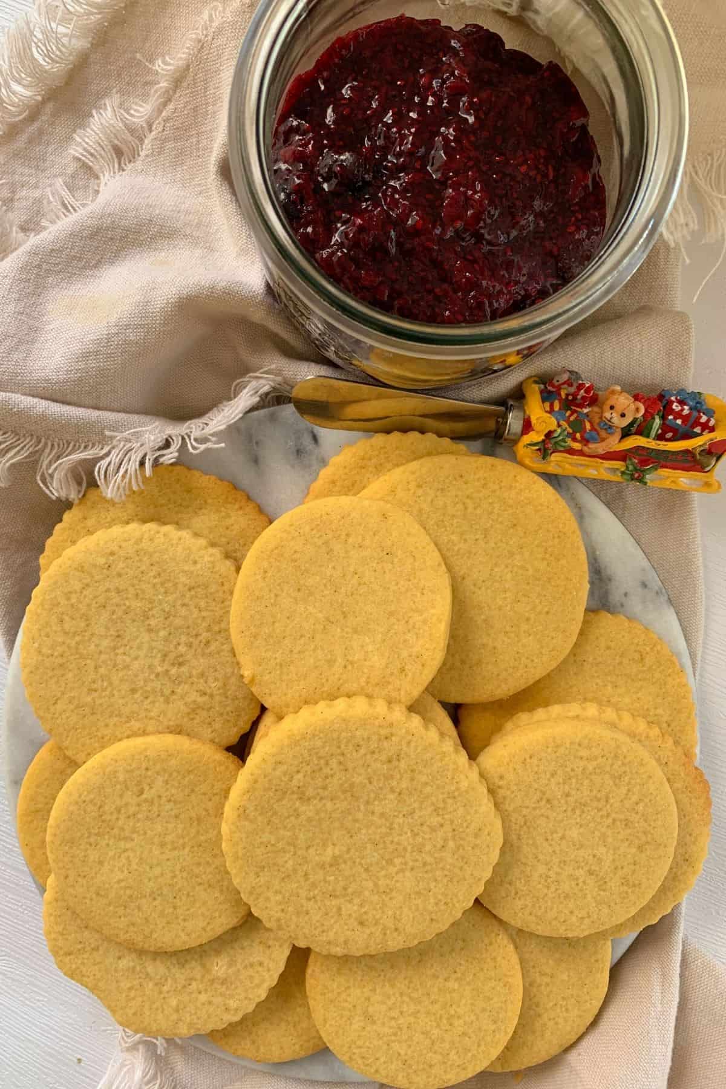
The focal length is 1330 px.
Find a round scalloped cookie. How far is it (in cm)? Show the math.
Position in the image: (359, 830)
Edge pixels: (225, 817), (500, 840)
Size in the image = sqrt((500 - 225)^2 + (840 - 817)^2) = 276 px
Physical size: about 7.7 cm
Distance from the camera = focal length * physical size / size in the image = 1330 * 7.7 / 276 = 37.1 cm
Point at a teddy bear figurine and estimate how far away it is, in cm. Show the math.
Position in the image: (610, 419)
Edge pixels: (585, 453), (628, 393)
Size in the image = sqrt((628 - 585)^2 + (453 - 393)^2) = 74 px
Physical size: about 2.1 cm
Distance from the camera = focal length * physical size / size in the image = 1330 * 2.1 / 74 = 37.7 cm
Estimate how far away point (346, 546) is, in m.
0.37
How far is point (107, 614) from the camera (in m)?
0.38
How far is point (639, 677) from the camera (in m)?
0.40
